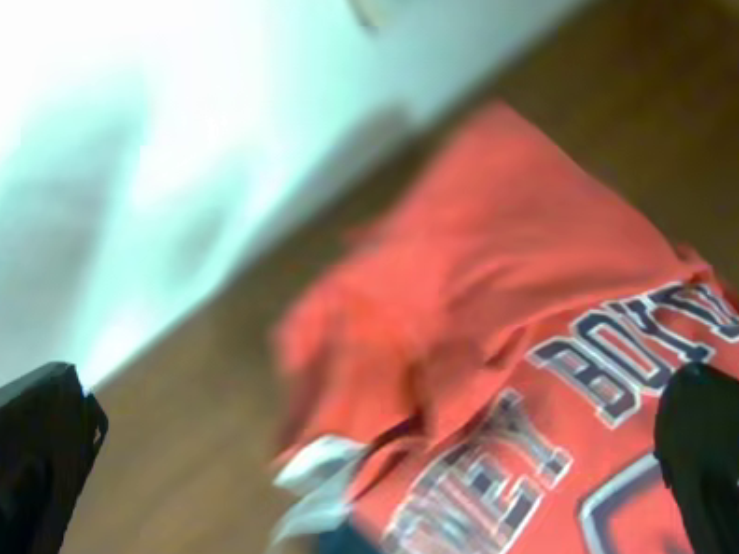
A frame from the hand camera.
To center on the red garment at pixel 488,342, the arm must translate right.
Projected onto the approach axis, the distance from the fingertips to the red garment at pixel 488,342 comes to 15.1 cm.
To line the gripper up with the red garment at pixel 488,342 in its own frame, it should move 4.9 cm to the right and 7.9 cm down.
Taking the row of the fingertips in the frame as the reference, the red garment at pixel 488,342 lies above it.
